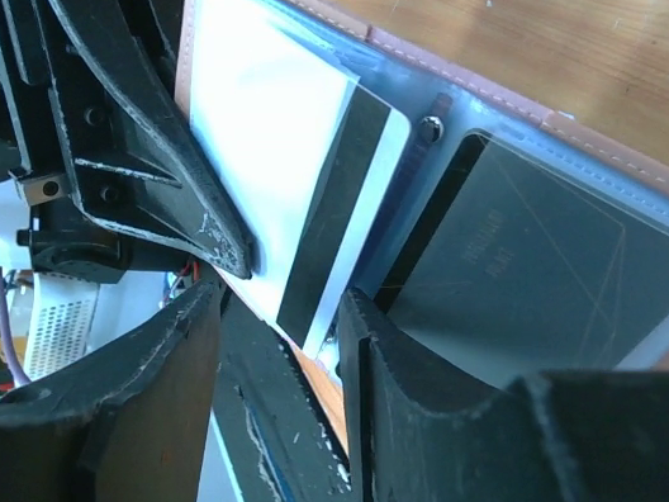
In camera coordinates, the spot at pixel (458, 282) has a depth of 127 mm.
In terms of distance to the camera, between the spot at pixel (31, 36) and the spot at pixel (0, 242) the larger belongs to the spot at pixel (0, 242).
The estimated depth of the spot at pixel (378, 303) from the camera is 143 mm.
From where the picture was taken, the spot at pixel (127, 426) is about 71 mm away.
The distance between the lens and the spot at pixel (550, 183) is 108 mm.
